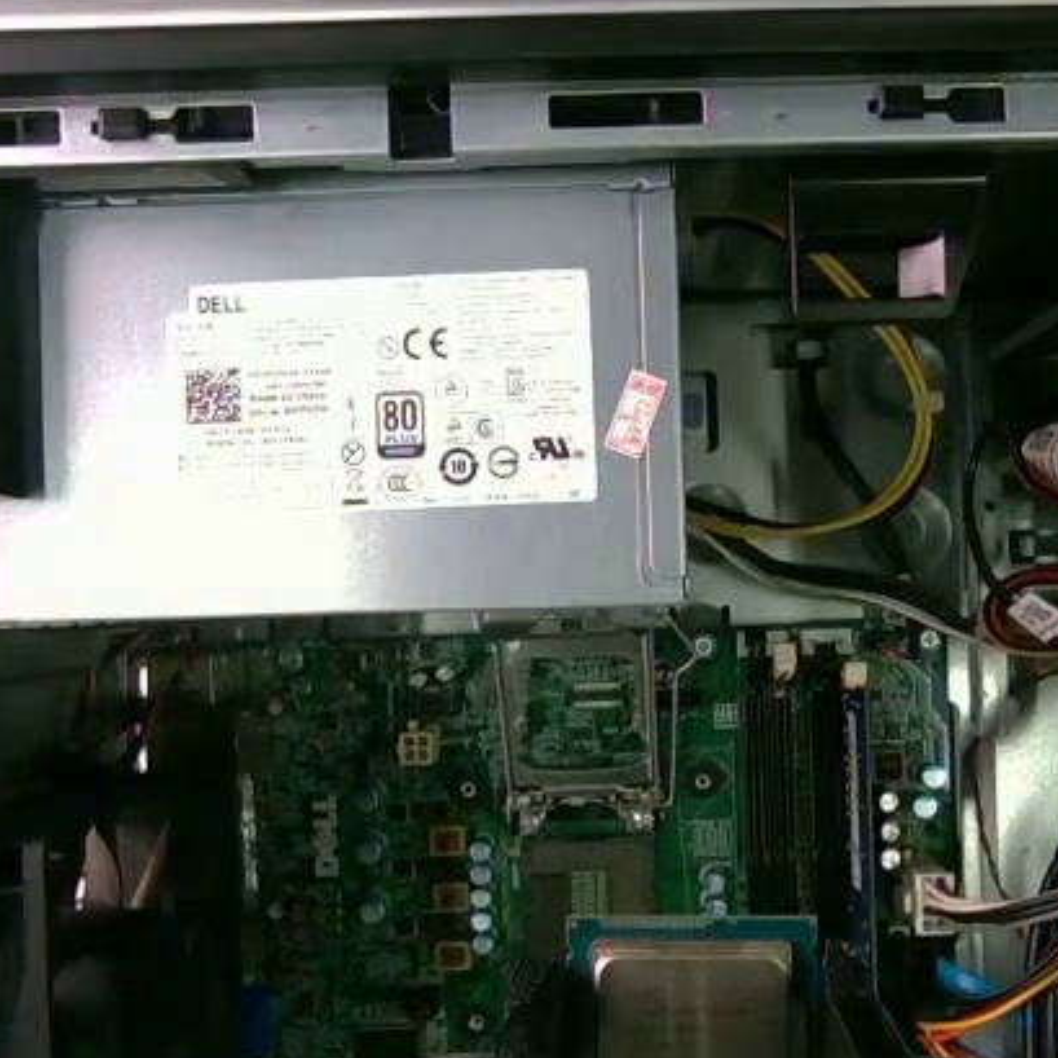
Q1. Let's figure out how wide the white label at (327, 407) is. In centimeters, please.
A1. ~4.3cm

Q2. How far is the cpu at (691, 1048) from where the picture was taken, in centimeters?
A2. ~14.9cm

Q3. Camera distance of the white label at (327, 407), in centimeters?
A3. ~18.6cm

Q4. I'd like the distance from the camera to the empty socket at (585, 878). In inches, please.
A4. ~12.8in

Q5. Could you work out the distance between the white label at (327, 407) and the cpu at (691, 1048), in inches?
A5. ~4.9in

